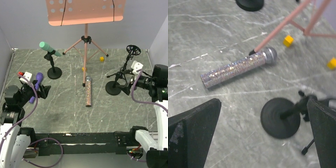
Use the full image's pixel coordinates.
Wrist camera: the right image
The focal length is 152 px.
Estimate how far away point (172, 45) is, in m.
0.447
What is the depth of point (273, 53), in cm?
45.5
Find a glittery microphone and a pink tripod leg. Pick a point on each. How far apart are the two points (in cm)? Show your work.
Glittery microphone: pixel (236, 68), depth: about 42.3 cm
Pink tripod leg: pixel (268, 37), depth: about 43.5 cm
Difference across the image: about 12.6 cm
Depth difference = 43.5 - 42.3 = 1.2 cm
Distance = sqrt(difference across the image^2 + depth difference^2) = sqrt(12.6^2 + 1.2^2) = 12.7 cm
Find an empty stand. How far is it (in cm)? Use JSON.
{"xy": [280, 117], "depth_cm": 41.2}
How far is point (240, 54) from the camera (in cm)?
48.3
